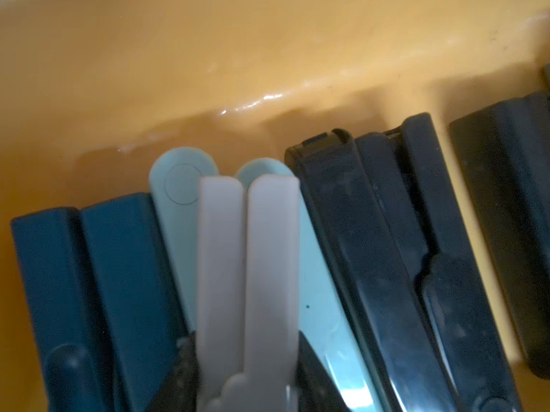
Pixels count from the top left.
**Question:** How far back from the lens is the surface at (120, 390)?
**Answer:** about 8.7 cm

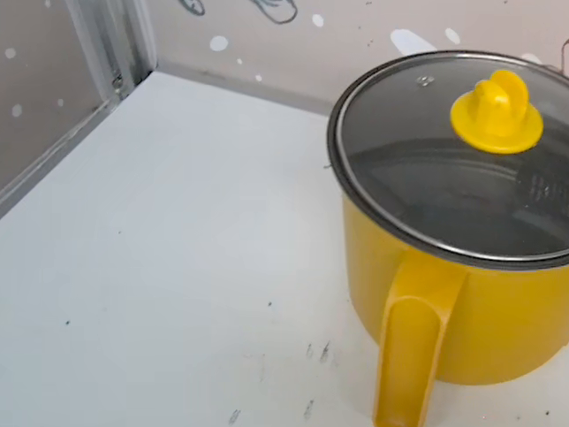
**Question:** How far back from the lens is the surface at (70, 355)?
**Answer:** about 39.6 cm

